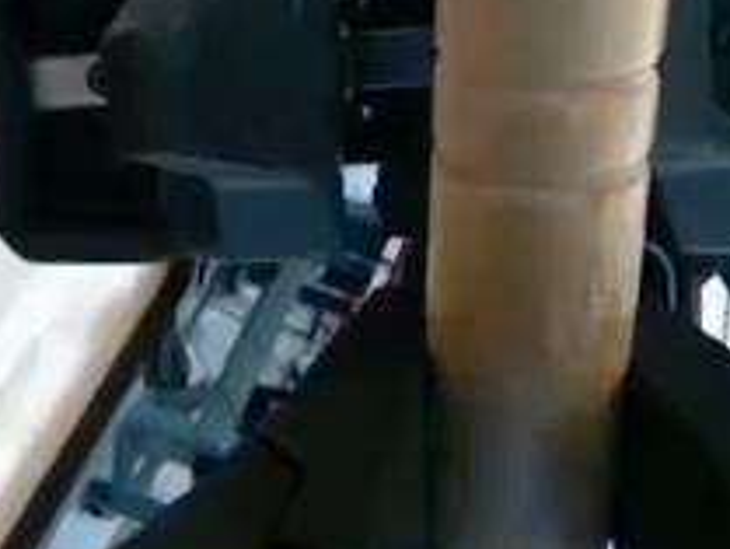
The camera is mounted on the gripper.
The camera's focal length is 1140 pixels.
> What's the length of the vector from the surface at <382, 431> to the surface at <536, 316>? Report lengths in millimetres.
16 millimeters
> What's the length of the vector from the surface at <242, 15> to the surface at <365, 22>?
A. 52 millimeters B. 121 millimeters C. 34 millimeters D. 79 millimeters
A.
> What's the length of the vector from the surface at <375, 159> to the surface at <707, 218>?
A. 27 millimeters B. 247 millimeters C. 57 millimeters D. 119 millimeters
C.
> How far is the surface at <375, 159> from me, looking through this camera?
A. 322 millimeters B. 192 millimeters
B.
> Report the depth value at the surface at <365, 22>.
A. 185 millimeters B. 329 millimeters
A.
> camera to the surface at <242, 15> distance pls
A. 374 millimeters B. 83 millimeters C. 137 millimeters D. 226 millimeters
C.
